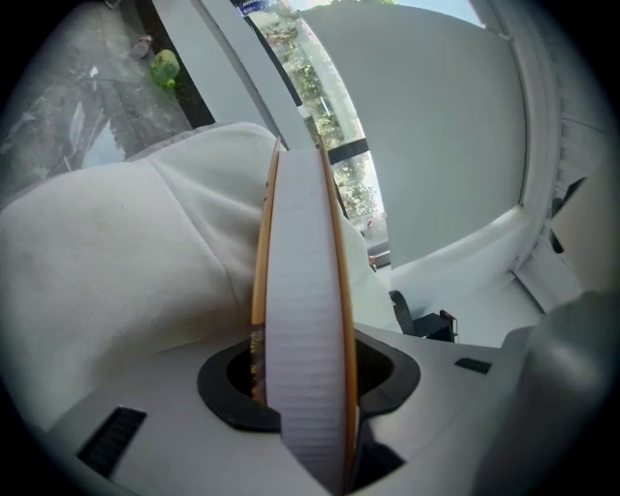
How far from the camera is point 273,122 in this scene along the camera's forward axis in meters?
0.41

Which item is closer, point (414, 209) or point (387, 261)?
point (414, 209)

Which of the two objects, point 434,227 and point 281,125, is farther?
point 434,227

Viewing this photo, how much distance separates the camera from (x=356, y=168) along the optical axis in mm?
829

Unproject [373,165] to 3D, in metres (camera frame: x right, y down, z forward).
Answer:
(0.331, -0.437, 0.670)

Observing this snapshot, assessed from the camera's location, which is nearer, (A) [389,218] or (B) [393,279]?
(A) [389,218]

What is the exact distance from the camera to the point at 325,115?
0.66 m

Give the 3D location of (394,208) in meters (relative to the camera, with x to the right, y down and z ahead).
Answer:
(0.518, -0.243, 0.806)

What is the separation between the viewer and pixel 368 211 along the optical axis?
1005 millimetres

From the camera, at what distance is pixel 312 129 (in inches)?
18.14

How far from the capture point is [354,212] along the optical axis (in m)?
1.00

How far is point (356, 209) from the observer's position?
1.00m

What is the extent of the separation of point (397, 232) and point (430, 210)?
0.919 feet

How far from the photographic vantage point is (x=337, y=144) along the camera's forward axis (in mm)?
693

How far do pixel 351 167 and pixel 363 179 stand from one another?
11.8 centimetres

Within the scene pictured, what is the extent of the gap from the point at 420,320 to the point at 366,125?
5.769 ft

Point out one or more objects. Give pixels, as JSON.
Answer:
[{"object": "white petal", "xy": [115, 262]}, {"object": "white page block", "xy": [304, 321]}]

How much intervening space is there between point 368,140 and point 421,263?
3.241 feet
